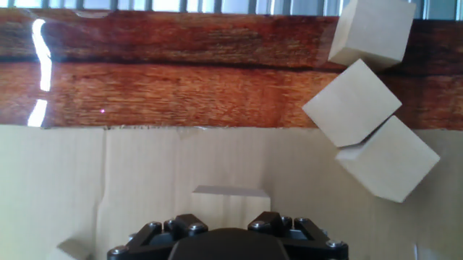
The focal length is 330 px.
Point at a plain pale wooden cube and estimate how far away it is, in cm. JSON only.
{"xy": [370, 40], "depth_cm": 32.3}
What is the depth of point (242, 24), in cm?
38.3
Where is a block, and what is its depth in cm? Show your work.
Pixel: (356, 103)
Opposite edges: (323, 131), (380, 80)
Size in pixels = sqrt((380 - 323)^2 + (131 - 80)^2) = 76 px
True size: about 7.9 cm
Depth = focal length * true size / size in pixels = 330 * 7.9 / 76 = 34.3 cm
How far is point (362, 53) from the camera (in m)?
0.329
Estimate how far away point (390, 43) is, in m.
0.323
